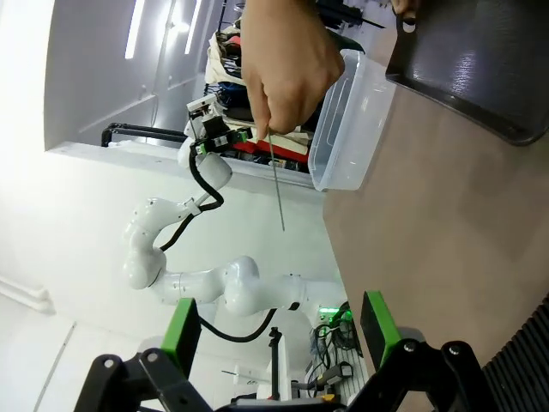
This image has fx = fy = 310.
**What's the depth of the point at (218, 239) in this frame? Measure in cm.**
212.0 cm

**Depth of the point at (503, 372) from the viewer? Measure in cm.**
20.4 cm

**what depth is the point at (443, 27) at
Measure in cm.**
36.0 cm

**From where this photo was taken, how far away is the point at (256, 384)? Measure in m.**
1.314 m

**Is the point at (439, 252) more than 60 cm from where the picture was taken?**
No

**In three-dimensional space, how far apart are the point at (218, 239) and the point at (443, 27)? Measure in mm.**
1932 mm

